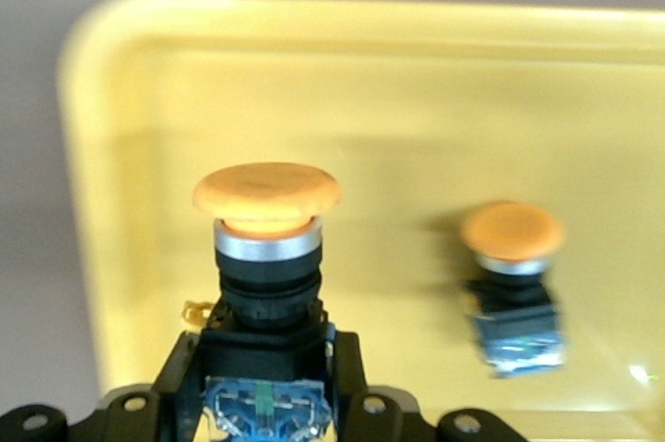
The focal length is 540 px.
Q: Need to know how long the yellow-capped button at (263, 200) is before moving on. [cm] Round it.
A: Approx. 4 cm
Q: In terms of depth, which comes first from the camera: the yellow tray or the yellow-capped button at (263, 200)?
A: The yellow-capped button
